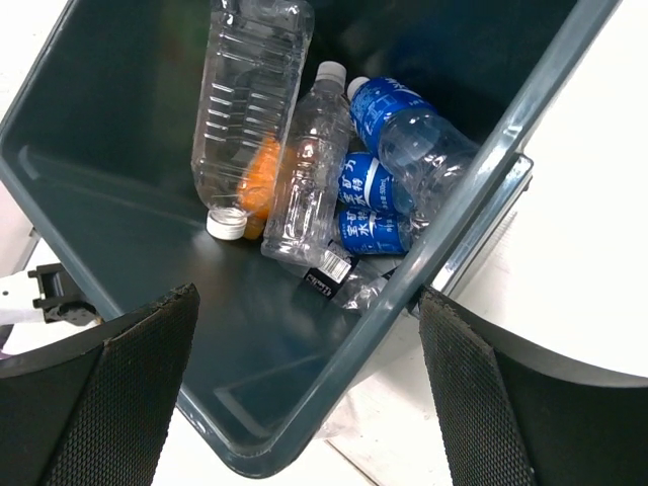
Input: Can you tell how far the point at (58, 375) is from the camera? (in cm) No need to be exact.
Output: 7 centimeters
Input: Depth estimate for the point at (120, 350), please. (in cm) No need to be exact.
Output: 9 centimeters
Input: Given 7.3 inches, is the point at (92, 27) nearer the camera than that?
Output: no
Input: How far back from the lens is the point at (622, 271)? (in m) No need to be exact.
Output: 0.40 meters
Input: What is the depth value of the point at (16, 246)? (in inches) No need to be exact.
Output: 32 inches
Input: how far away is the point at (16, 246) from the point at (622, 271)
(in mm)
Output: 1033 millimeters
